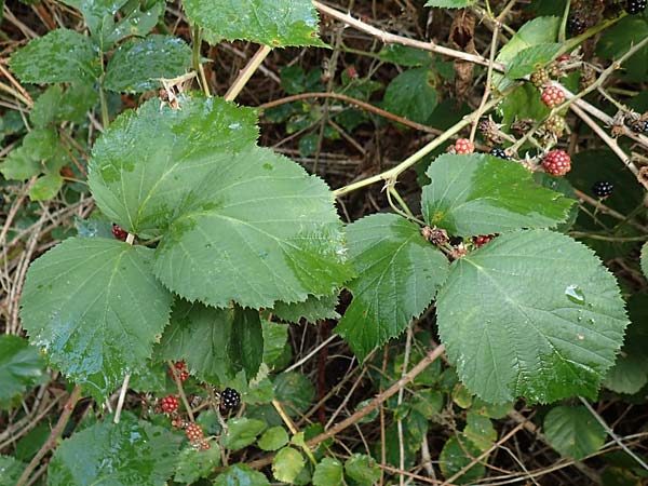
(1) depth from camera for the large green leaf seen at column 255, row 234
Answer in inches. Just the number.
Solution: 17.8
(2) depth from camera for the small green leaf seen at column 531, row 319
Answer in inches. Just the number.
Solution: 18.8
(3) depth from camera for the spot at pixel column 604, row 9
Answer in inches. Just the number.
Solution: 24.7
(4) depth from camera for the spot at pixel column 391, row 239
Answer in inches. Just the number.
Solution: 19.6
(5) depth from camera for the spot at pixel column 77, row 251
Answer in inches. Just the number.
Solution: 18.7
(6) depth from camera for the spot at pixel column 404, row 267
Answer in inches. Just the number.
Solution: 19.2
